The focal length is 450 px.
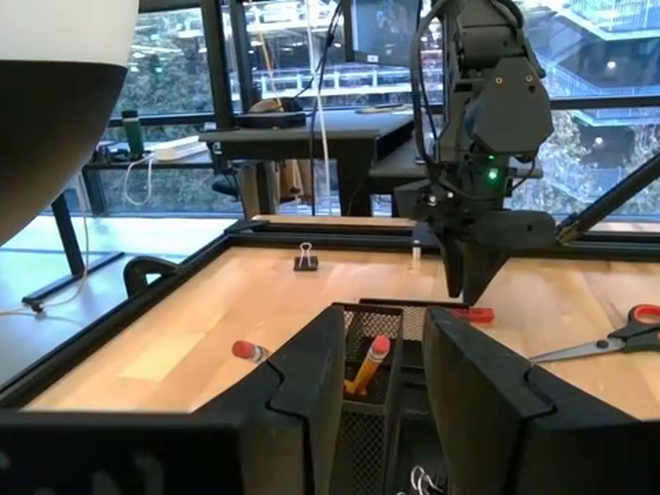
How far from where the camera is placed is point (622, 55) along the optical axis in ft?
8.87

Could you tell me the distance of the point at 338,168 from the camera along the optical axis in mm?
984

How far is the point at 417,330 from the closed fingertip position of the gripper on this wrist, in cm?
33.8

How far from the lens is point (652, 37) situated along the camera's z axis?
8.688 feet

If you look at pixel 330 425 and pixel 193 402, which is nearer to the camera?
pixel 330 425

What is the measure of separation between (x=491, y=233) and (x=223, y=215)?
310.7 cm

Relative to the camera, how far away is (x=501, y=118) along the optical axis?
0.36 meters

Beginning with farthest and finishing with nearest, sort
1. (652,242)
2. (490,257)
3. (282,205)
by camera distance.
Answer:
1. (282,205)
2. (652,242)
3. (490,257)

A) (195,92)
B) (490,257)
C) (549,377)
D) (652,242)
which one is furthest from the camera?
(195,92)

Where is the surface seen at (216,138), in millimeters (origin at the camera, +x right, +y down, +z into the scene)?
(-269, -260, 1069)

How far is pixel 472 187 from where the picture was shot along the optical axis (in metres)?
0.40

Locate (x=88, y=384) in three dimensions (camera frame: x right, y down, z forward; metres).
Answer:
(-0.226, 0.128, 0.421)

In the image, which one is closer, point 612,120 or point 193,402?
point 193,402

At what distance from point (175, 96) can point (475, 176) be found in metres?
3.25

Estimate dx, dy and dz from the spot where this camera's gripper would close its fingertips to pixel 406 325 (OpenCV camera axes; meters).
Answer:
(0.061, 0.056, 0.325)

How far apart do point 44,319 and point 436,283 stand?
2.30 metres

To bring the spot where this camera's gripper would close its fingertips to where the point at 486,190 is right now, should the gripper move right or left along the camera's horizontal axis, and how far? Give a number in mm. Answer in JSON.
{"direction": "right", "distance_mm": 128}

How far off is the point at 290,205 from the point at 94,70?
2.47m

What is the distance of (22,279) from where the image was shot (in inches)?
106.60

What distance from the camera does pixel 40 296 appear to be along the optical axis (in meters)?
2.45

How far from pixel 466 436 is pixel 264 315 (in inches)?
18.18

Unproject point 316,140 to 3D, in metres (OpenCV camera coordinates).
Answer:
(-0.028, -0.234, 0.984)

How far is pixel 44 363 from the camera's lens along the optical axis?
0.43 meters

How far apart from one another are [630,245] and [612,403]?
340mm

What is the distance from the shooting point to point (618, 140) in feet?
9.31

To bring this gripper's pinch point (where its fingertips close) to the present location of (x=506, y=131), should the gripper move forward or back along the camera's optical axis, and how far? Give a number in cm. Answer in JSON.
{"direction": "forward", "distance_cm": 24.8}
